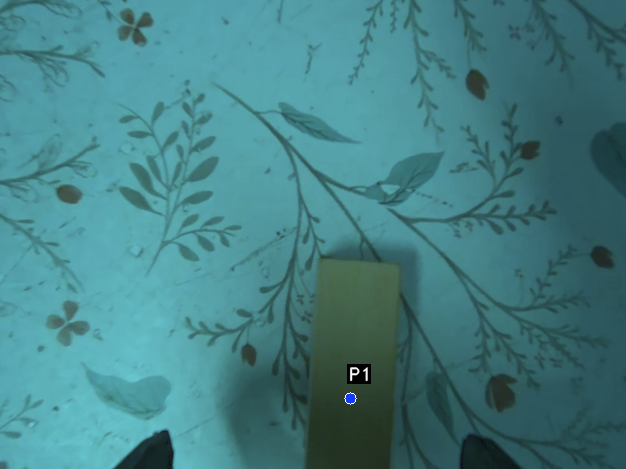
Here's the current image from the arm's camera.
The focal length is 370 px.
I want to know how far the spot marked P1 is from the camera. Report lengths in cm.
Roughly 10 cm from the viewpoint.

